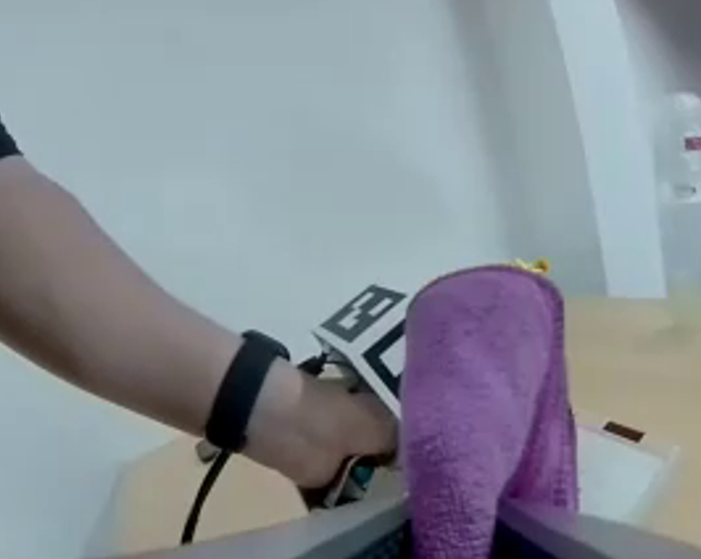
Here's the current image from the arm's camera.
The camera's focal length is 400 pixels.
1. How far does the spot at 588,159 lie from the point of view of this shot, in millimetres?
approximately 1053 millimetres
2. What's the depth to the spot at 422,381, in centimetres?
approximately 10.4 centimetres
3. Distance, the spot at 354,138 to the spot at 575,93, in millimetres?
approximately 690 millimetres
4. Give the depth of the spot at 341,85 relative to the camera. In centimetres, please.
approximately 97.7 centimetres
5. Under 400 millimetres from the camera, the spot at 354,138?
no
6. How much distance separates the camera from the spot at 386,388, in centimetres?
approximately 23.7 centimetres
